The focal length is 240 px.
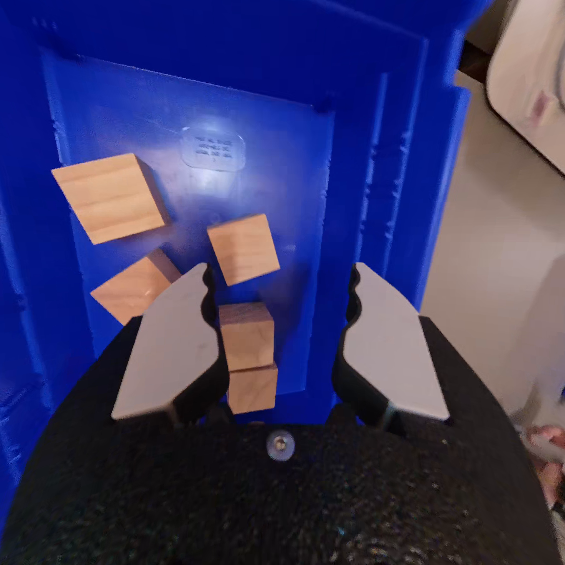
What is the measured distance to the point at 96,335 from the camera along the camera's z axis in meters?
0.18

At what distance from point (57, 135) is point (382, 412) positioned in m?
0.22

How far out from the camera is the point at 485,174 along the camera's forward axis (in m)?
0.25

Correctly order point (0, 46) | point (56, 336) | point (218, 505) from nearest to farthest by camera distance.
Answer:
point (218, 505) < point (0, 46) < point (56, 336)

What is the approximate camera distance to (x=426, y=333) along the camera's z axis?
0.08 metres

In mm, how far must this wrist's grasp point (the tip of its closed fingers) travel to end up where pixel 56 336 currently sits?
143

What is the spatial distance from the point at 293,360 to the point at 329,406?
54 millimetres

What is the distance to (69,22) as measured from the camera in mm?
116

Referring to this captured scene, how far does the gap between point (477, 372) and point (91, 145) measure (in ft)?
1.65

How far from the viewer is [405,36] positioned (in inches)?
4.52

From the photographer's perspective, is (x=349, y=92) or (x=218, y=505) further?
(x=349, y=92)

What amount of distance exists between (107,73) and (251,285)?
6.42 inches

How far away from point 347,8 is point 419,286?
5.21 inches

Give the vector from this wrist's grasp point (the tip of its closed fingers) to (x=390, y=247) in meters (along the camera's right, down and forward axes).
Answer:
(0.067, -0.010, 0.002)

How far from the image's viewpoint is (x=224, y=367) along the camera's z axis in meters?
0.07

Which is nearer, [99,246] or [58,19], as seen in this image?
[58,19]

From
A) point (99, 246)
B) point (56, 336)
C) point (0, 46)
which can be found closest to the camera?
point (0, 46)

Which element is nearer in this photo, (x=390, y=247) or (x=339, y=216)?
(x=390, y=247)

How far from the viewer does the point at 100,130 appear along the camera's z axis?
0.15 meters

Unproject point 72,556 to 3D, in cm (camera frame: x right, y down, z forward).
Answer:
(-3.2, 4.2, 3.6)

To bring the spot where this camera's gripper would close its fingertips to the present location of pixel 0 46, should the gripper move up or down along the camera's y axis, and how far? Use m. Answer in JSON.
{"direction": "up", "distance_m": 0.097}

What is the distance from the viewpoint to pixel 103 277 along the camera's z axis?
17.1 centimetres

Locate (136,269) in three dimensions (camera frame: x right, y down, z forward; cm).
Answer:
(-8.7, -0.8, 14.1)

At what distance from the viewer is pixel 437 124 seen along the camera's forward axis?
115 millimetres

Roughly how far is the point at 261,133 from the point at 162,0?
0.270ft

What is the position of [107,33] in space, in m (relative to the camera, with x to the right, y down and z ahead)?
(-0.090, -0.127, 0.121)

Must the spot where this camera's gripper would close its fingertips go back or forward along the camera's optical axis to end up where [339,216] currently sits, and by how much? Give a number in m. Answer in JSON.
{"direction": "forward", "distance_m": 0.044}
